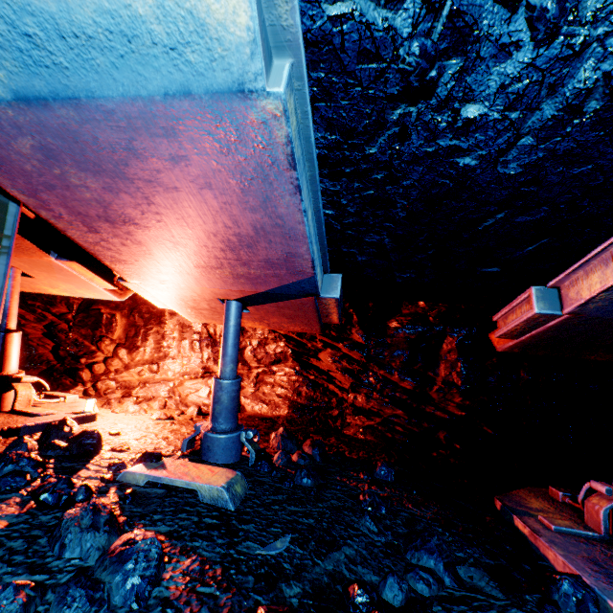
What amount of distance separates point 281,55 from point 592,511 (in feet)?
11.6

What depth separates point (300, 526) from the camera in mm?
1928

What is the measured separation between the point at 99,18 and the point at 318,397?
4.61 metres

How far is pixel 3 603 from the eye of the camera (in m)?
1.07

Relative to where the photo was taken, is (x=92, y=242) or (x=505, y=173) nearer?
(x=505, y=173)

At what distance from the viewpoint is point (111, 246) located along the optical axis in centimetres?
212

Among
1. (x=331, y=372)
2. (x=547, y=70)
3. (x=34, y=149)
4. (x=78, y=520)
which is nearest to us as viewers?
(x=547, y=70)

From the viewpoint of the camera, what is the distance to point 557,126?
129 centimetres

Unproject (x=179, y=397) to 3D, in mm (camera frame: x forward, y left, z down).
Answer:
(4980, 2062, 1486)

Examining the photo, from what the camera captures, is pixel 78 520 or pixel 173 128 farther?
pixel 78 520

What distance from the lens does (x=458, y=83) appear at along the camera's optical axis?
1232mm

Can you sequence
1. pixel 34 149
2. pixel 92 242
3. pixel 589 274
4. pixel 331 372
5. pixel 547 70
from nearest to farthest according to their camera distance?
pixel 547 70, pixel 34 149, pixel 589 274, pixel 92 242, pixel 331 372

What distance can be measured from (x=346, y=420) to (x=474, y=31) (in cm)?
440

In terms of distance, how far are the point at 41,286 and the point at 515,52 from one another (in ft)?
16.0

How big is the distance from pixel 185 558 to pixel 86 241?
201 cm

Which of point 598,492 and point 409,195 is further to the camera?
point 598,492

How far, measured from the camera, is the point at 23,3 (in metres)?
0.95

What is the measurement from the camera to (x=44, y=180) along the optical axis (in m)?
1.58

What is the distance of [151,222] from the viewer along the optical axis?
1789 mm

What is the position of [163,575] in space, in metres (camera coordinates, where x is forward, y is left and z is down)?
(1.38, 0.64, 1.21)

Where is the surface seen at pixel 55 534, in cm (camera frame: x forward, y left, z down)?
(147, 120, 109)

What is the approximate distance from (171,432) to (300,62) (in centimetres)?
361

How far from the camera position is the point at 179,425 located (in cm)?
379
